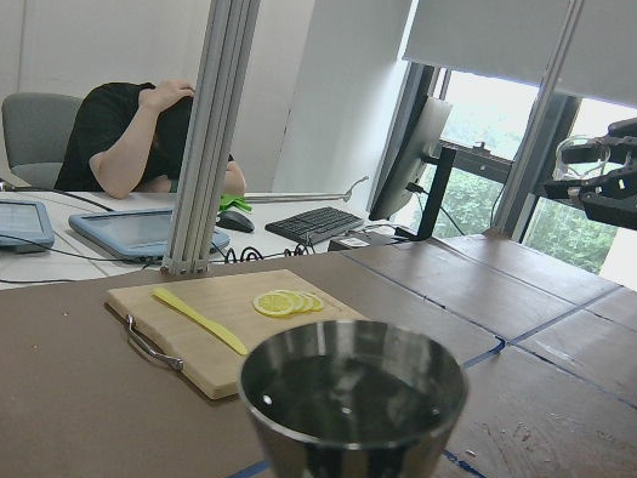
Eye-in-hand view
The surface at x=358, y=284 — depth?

102.8 centimeters from the camera.

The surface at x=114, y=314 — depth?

68.9 centimeters from the camera.

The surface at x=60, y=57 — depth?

247.2 centimeters from the camera.

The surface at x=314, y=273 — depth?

102.2 centimeters from the camera.

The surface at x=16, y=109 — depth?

184.3 centimeters from the camera.

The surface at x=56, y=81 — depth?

249.5 centimeters from the camera.

